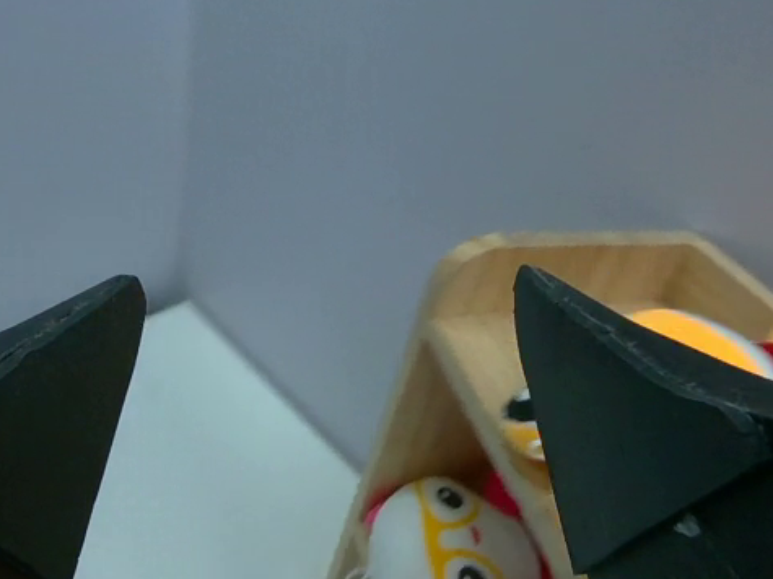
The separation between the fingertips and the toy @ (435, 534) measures 33.6 centimeters.
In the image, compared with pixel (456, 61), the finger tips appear lower.
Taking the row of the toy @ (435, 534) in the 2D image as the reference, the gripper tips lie above it.
